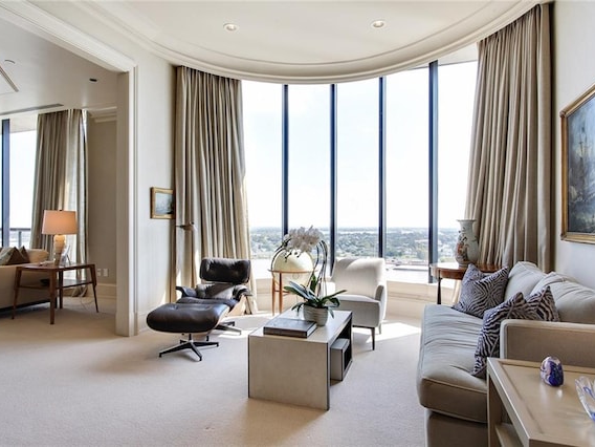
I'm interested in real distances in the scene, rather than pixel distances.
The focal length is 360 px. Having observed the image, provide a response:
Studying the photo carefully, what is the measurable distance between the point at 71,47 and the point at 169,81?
1.30 metres

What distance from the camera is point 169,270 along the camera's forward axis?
4421 mm

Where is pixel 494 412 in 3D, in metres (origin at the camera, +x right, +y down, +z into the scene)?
(0.80, 0.77, 1.48)

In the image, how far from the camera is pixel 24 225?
611cm

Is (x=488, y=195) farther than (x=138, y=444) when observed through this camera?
Yes

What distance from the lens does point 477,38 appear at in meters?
3.73

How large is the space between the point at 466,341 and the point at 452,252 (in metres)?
2.36

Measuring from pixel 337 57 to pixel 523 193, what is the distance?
2592mm

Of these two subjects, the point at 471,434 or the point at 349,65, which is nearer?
the point at 471,434

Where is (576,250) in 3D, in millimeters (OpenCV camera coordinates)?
(2022, 193, 2643)

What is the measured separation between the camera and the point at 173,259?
4.45 meters

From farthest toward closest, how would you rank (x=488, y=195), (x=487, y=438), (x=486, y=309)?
(x=488, y=195), (x=486, y=309), (x=487, y=438)

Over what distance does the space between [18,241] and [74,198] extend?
164 cm

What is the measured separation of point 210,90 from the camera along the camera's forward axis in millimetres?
4680

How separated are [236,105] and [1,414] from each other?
155 inches

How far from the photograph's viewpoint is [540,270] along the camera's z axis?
2.83 meters

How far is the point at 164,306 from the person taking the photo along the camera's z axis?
328cm

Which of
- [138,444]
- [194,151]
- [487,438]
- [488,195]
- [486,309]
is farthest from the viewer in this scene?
[194,151]

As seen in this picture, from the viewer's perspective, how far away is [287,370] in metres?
2.36

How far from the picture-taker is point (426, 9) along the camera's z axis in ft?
11.1

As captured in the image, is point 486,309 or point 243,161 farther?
point 243,161

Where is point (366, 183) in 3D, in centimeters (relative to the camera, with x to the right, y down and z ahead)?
(93, -55, 490)

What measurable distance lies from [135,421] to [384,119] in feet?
14.0
